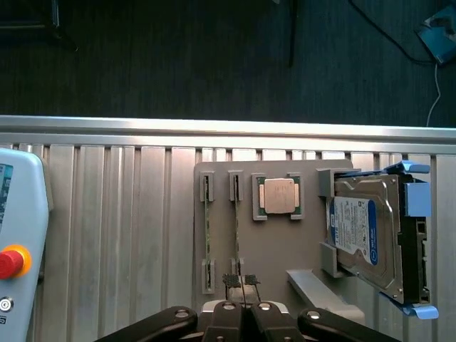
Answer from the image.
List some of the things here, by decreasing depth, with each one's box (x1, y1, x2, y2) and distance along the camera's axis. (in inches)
1. computer processor chip: [264, 178, 299, 214]; 13.7 in
2. computer processor chip: [327, 175, 429, 304]; 9.7 in

